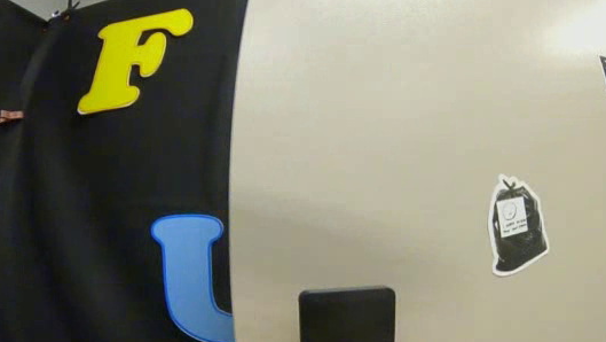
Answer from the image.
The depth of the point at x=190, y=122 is 28.9 inches.
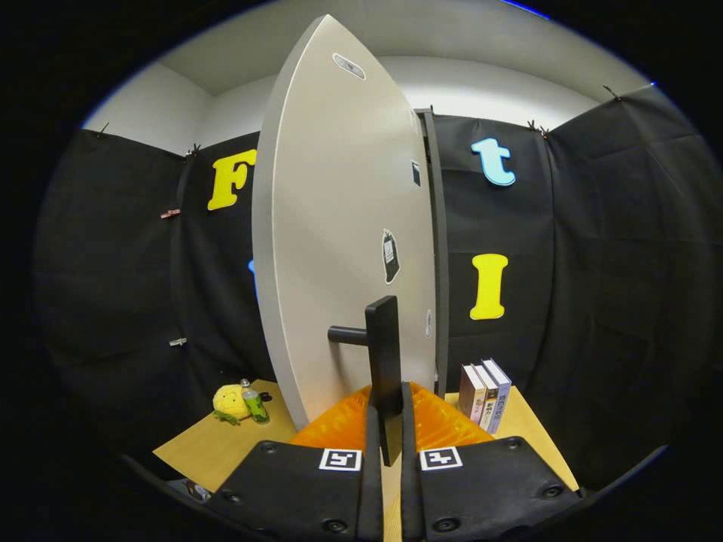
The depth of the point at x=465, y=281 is 30.3 inches.
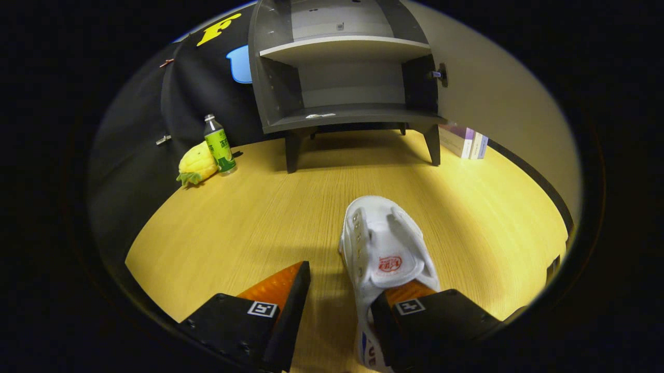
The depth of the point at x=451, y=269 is 5.1 inches.
